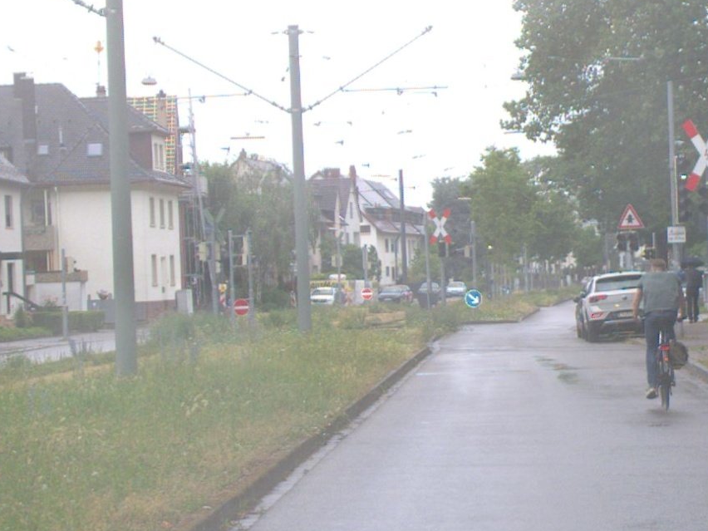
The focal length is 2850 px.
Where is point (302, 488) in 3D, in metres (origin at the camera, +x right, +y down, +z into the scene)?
(-0.39, 1.66, 21.32)

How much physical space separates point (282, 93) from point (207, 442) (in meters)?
41.9

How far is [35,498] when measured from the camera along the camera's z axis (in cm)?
1611

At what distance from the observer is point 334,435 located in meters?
25.9

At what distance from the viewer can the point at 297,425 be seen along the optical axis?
25.1 metres

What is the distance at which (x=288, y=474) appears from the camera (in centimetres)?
2131

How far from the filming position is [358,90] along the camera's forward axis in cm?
6283

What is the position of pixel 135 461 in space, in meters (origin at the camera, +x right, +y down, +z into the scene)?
(-1.54, 1.37, 20.11)

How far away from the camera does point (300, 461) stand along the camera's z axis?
22.5m

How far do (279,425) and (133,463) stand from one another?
200 inches

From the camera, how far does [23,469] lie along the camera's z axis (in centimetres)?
1776

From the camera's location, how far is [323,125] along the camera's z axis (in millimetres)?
62516

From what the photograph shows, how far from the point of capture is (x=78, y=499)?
668 inches

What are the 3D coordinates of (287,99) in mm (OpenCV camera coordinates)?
(-1445, -3629, 62601)
